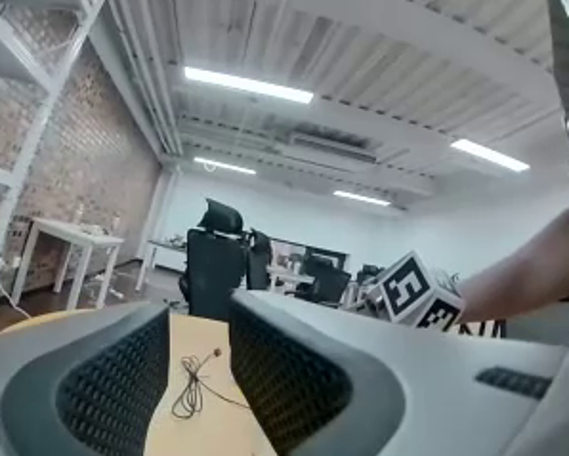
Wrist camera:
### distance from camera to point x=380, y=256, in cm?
513.8 cm

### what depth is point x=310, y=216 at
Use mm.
4793 mm

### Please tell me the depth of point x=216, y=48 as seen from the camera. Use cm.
241.2 cm

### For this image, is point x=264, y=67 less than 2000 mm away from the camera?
no

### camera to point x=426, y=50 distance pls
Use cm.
180.8 cm

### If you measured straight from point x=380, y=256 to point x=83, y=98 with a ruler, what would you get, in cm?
491.3 cm

